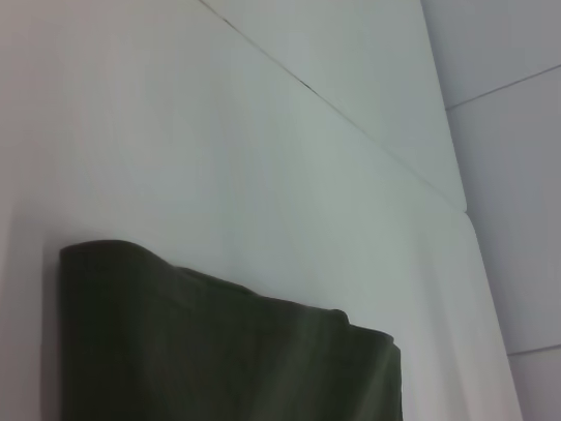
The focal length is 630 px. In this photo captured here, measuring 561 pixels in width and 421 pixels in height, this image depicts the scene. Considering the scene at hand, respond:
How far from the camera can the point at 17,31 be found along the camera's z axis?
27.9cm

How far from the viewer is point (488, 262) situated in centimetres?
92.2

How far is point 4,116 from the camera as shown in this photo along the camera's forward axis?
260 millimetres

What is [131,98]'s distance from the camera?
33.4 centimetres

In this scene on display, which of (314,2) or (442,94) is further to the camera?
(442,94)

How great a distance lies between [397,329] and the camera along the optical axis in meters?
0.554

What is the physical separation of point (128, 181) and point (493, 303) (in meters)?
0.683

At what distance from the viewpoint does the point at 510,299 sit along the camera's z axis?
89.6 centimetres

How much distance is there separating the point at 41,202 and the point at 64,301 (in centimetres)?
4.3

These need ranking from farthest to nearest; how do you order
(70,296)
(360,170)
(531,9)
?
(531,9)
(360,170)
(70,296)

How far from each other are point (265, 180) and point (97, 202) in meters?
0.160

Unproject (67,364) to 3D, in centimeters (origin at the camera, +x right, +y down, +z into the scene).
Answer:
(-8.4, 6.1, 25.1)

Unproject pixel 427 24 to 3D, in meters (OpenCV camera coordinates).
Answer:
(0.245, -0.310, 1.054)

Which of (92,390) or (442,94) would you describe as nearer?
(92,390)

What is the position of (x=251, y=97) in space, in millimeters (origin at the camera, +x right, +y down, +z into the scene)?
(-21, -81, 450)

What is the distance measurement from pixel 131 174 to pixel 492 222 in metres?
0.725

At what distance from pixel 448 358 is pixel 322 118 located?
283 millimetres

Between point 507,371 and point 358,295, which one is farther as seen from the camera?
point 507,371

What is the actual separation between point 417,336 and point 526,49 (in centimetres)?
56.5

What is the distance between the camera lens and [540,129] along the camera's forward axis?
0.920 meters

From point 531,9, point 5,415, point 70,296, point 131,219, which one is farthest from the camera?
point 531,9

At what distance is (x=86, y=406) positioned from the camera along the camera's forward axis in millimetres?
245

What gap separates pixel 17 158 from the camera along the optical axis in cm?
25.9
